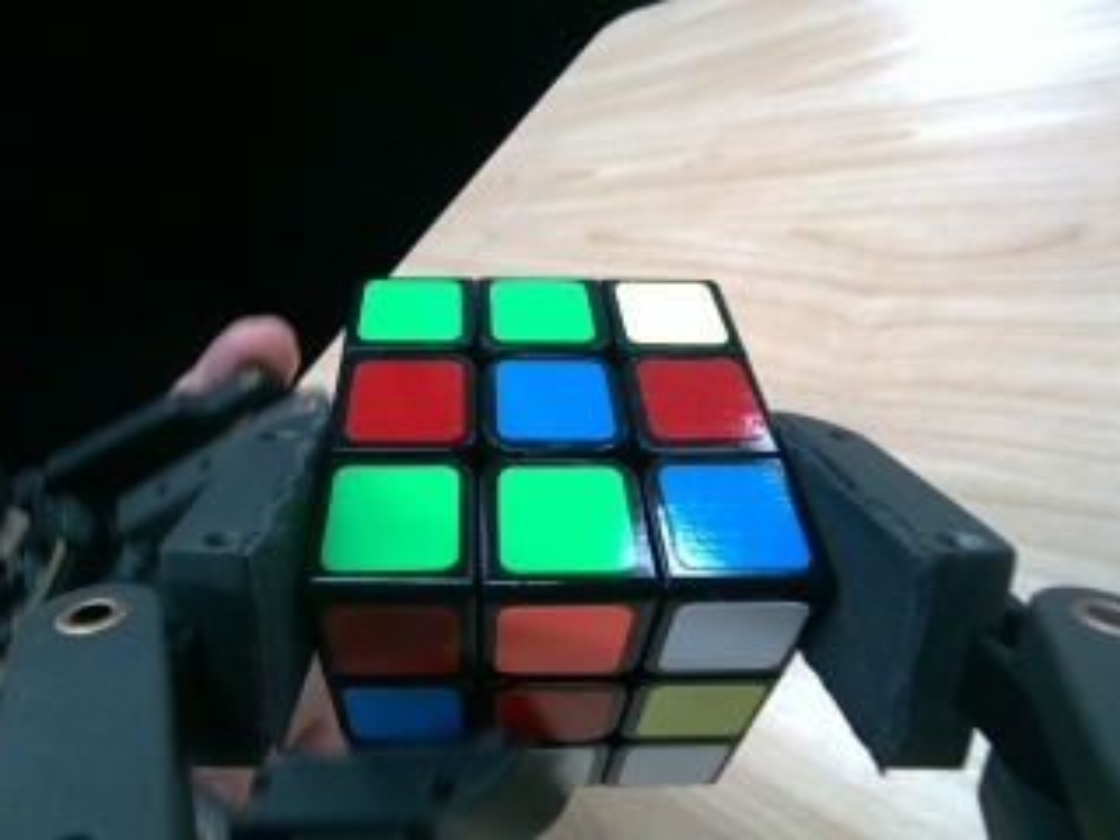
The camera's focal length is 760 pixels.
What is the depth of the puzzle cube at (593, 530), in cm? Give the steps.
Real size ≈ 5.2 cm
Opposite edges: (321, 524), (811, 536)
Size in the image = √((811 - 321)² + (536 - 524)²) = 490 px
Distance = focal length · real size / size in the image = 760 · 5.2 / 490 = 8.1 cm
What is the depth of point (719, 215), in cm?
35.0
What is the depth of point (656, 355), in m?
0.099
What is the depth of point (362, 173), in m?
1.117
